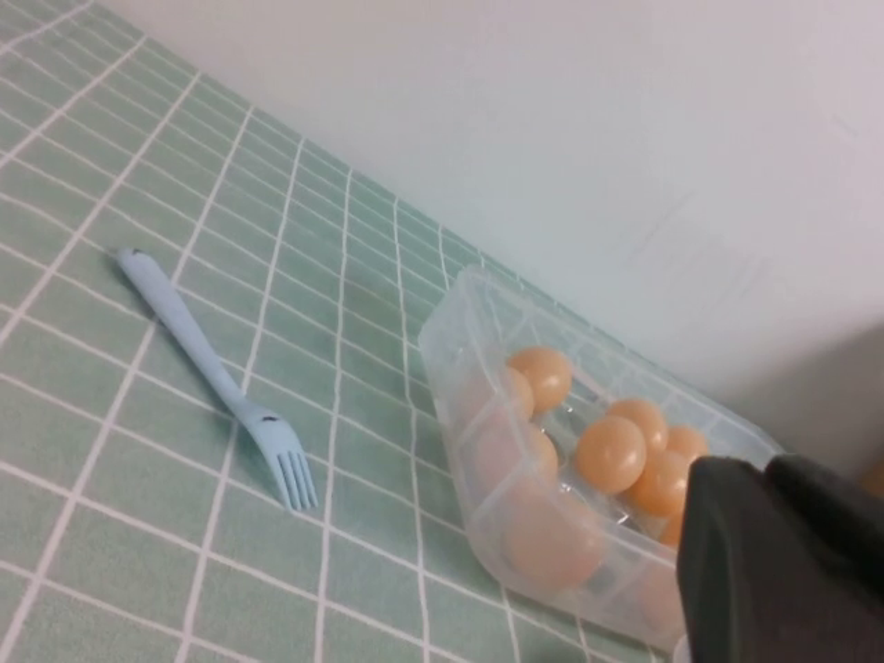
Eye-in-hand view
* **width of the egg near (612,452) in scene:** 43 mm
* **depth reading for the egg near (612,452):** 495 mm
